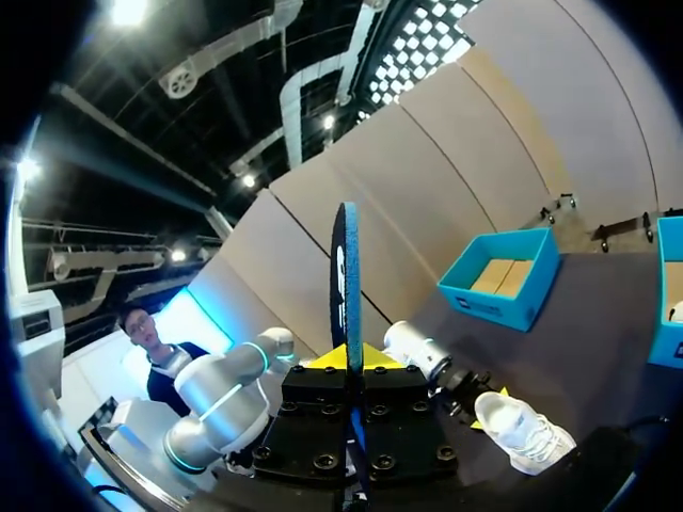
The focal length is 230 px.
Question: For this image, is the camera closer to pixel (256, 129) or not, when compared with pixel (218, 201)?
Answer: Yes

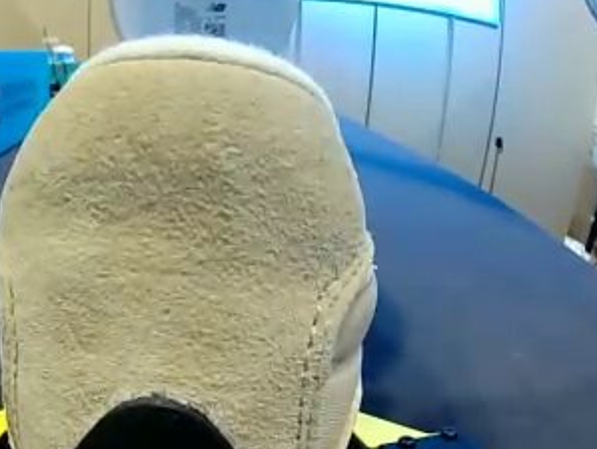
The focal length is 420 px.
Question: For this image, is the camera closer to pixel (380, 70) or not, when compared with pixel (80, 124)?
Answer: No

